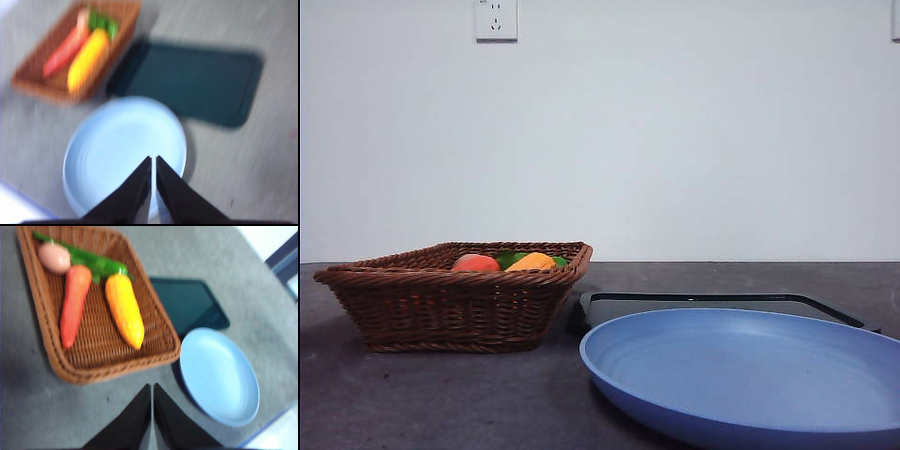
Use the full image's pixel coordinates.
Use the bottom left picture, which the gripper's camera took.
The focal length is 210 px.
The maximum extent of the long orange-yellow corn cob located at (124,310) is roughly 141 mm.
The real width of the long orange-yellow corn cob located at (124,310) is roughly 48 mm.
